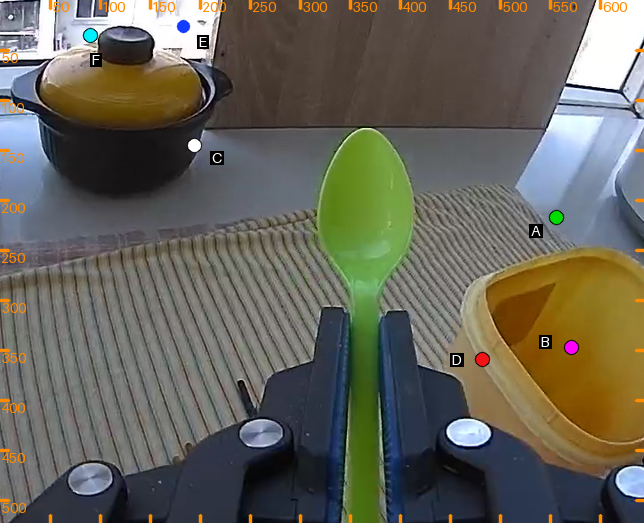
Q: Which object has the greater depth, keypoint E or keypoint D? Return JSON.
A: {"result": "keypoint E"}
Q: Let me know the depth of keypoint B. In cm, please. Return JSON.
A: {"result_cm": 33}
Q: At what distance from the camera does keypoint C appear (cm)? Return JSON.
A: {"result_cm": 46}
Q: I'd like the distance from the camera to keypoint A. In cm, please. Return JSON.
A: {"result_cm": 60}
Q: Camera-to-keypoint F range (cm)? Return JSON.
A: {"result_cm": 54}
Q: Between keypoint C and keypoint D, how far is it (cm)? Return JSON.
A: {"result_cm": 33}
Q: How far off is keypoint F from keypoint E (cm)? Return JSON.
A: {"result_cm": 11}
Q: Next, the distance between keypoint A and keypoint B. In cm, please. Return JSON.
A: {"result_cm": 31}
